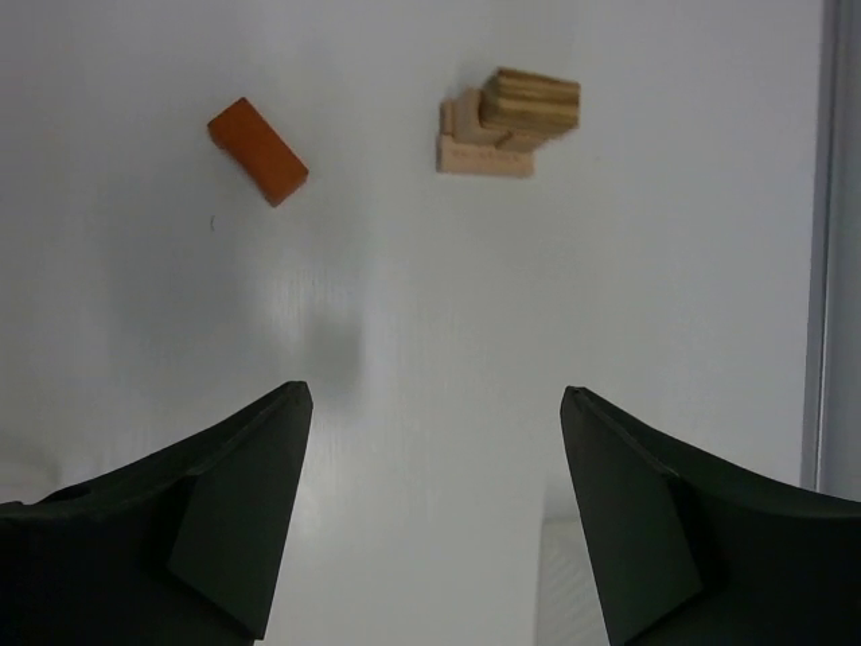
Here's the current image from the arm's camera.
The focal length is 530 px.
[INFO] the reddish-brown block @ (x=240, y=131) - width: 2.9 cm
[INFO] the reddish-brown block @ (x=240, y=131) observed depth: 32.7 cm
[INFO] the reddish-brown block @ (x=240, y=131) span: 6.2 cm
